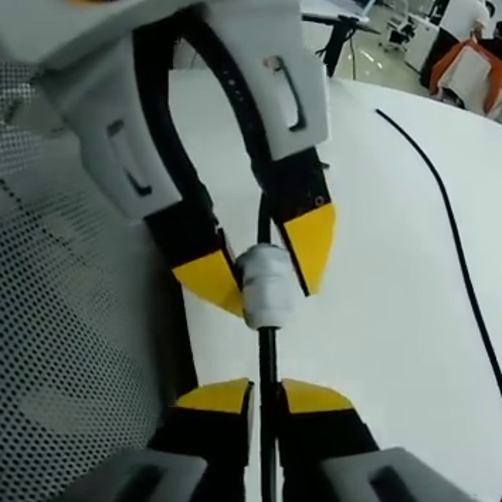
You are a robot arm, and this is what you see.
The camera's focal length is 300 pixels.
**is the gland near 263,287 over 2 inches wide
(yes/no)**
No

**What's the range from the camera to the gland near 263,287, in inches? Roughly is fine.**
4 inches

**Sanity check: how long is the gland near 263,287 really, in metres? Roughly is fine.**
0.03 metres

